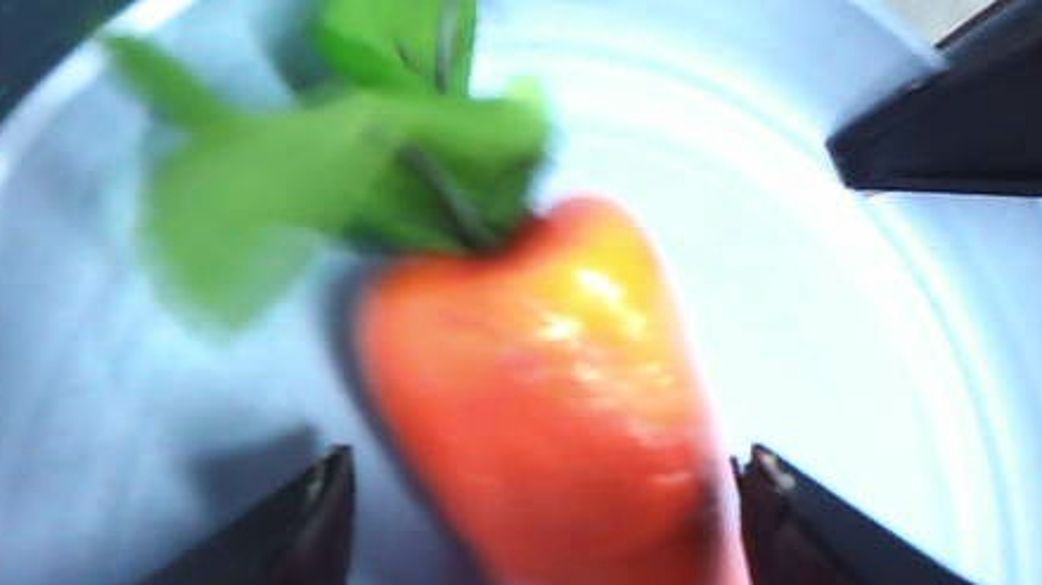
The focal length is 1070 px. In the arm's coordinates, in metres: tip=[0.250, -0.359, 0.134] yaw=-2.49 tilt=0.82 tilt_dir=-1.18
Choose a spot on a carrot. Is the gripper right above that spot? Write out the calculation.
Carrot: pixel (519, 342)
Where the gripper would land: (509, 560)
Error right in the picture ≈ -0.003 m
Error up in the picture ≈ 0.025 m
Picture right, in the arm's axes = (cos(yaw), sin(yaw)) = (cos(-2.49), sin(-2.49)) = (-0.795, -0.606)
Picture up, in the arm's axes = (-sin(yaw), cos(yaw)) = (0.606, -0.795)
Move = error right · picture right + error up · picture up = -0.003 · (-0.795, -0.606) + 0.025 · (0.606, -0.795) = (0.018, -0.018) m
New position = tip + move = (0.250, -0.359) + (0.018, -0.018) = (0.268, -0.377) m
Length of the move = √(0.018² + (-0.018)²) = 0.025 m
Lined up (within 0.02 m)? 0.025 ≥ 0.02, so no
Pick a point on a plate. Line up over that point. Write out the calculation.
Plate: pixel (41, 436)
Where the gripper would land: (509, 560)
Error right in the picture ≈ -0.062 m
Error up in the picture ≈ 0.016 m
Picture right, in the arm's axes = (cos(yaw), sin(yaw)) = (cos(-2.49), sin(-2.49)) = (-0.795, -0.606)
Picture up, in the arm's axes = (-sin(yaw), cos(yaw)) = (0.606, -0.795)
Move = error right · picture right + error up · picture up = -0.062 · (-0.795, -0.606) + 0.016 · (0.606, -0.795) = (0.059, 0.025) m
New position = tip + move = (0.250, -0.359) + (0.059, 0.025) = (0.309, -0.334) m
Length of the move = √(0.059² + 0.025²) = 0.064 m
Lined up to begin with (within 0.02 m)? 0.064 ≥ 0.02, so no
